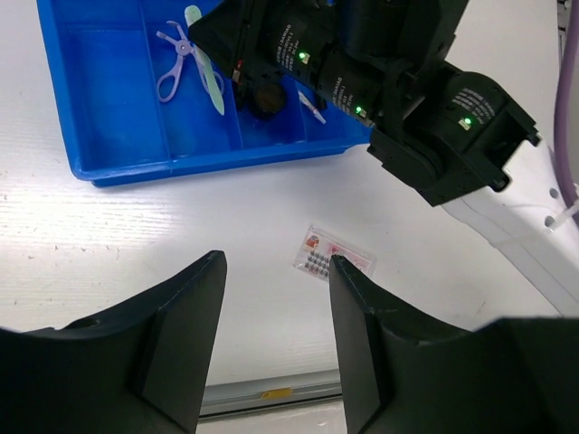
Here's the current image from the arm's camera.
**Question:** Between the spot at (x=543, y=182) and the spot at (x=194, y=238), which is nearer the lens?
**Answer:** spot at (x=543, y=182)

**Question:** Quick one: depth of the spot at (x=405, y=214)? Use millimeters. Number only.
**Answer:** 559

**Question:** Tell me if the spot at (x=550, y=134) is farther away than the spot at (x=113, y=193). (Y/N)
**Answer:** Y.

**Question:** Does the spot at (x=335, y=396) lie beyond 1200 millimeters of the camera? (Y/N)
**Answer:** N.

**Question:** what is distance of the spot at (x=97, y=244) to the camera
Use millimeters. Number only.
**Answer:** 406

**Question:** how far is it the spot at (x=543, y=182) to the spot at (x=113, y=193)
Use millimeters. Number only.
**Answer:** 416

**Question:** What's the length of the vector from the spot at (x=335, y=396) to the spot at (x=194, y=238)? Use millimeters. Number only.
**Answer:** 300

